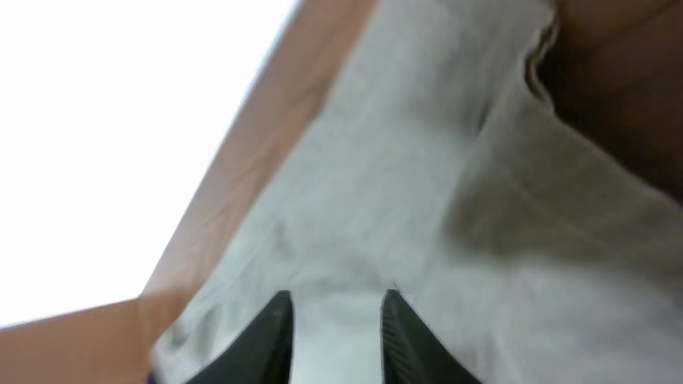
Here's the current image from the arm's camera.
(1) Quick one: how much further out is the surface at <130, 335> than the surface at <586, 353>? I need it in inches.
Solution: 33.2 in.
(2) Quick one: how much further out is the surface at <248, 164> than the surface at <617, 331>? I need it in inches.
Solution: 8.0 in.
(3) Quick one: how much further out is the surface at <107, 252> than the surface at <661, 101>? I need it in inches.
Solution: 18.7 in.
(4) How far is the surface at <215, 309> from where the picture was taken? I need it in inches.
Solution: 15.5 in.
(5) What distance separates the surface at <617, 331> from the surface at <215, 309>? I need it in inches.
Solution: 15.0 in.
